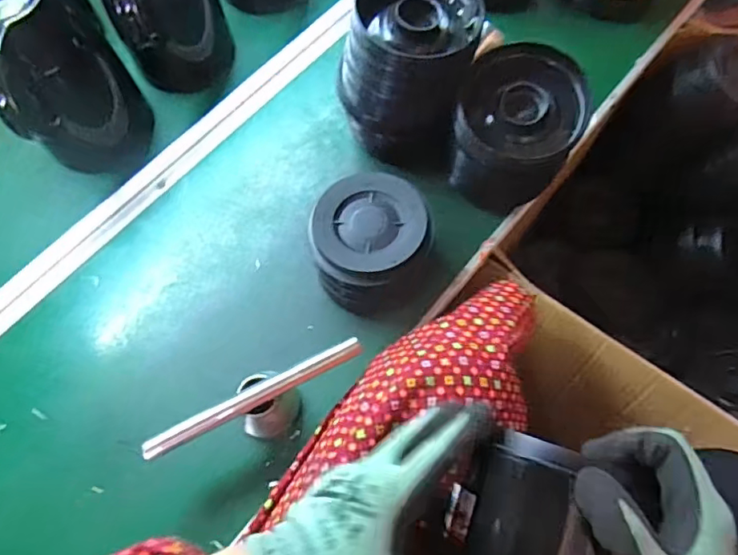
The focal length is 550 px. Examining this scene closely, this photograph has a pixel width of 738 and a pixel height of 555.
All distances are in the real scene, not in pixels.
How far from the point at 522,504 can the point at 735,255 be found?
63.2cm

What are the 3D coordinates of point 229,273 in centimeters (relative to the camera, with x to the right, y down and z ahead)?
(-15.2, -0.4, 60.0)

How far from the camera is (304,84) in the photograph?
2.212 feet

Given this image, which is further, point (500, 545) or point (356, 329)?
point (356, 329)

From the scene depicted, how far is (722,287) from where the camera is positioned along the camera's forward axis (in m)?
0.787

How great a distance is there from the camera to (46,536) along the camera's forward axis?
1.674 ft

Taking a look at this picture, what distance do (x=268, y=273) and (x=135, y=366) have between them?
163 mm

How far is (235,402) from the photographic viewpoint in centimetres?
48.7

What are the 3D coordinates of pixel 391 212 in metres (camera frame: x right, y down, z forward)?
(0.022, -0.064, 0.530)

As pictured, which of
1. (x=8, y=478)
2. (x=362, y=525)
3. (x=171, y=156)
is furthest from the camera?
(x=171, y=156)

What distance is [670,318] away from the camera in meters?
0.819

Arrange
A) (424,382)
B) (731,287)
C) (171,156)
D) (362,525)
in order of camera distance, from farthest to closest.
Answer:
(731,287) > (171,156) > (424,382) > (362,525)

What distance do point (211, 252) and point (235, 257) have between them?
0.093 feet

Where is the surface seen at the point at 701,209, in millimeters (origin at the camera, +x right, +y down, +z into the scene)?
(487, -99, 791)

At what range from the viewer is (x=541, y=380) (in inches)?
25.80

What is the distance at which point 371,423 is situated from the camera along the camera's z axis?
1.367 feet

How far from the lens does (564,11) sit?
0.743m

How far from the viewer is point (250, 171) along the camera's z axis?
0.646 m

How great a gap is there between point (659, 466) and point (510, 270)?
12.43 inches

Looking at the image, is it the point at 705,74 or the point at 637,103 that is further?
the point at 637,103

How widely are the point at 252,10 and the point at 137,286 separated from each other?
0.439 meters

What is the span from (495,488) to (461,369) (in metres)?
0.115

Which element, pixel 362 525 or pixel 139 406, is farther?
pixel 139 406
